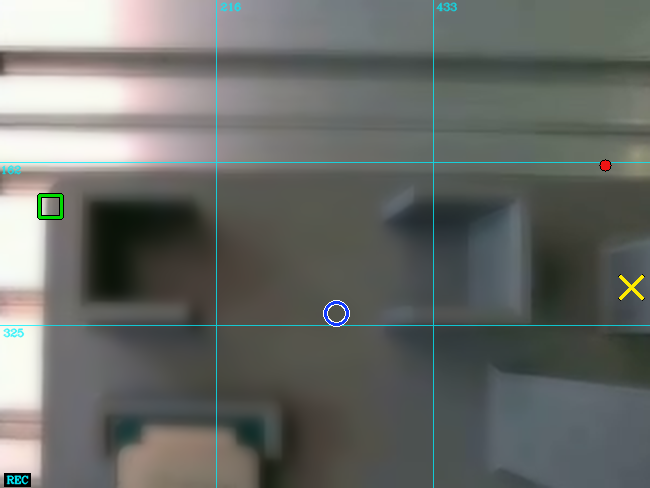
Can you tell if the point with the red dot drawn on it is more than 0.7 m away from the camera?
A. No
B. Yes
A.
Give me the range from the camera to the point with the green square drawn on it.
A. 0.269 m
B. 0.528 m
A.
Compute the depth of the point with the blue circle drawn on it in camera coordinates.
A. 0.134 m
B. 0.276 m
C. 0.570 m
B.
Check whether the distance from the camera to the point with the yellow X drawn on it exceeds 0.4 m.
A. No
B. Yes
A.
